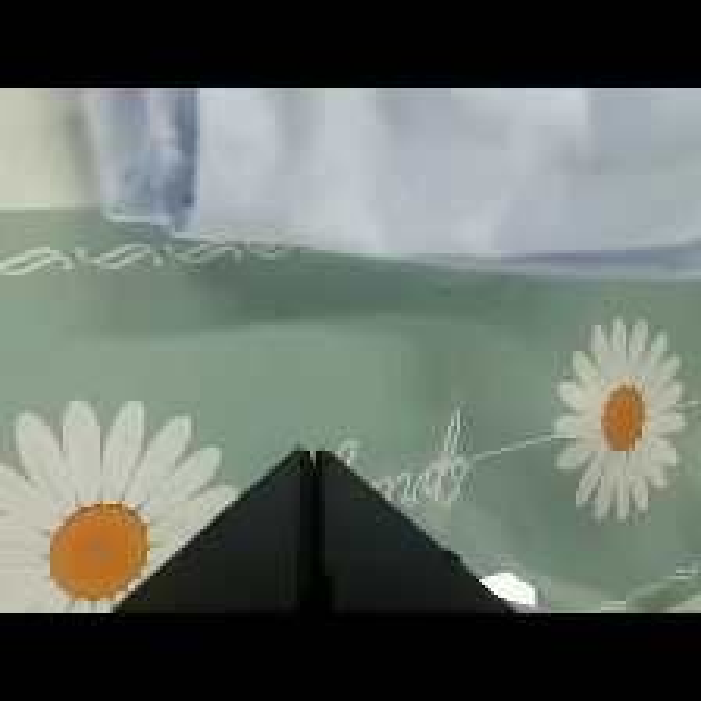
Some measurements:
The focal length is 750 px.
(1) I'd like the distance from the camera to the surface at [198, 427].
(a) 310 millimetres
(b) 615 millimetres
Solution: a
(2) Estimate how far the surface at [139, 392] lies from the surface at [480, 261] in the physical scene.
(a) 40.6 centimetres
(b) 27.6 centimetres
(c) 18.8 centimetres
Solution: c
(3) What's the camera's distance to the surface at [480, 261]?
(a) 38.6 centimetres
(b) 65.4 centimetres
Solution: a
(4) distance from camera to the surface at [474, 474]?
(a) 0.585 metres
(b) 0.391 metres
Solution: b
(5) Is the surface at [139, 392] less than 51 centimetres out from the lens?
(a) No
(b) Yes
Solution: b
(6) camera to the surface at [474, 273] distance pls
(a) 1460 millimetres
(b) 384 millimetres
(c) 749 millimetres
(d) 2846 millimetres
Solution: b
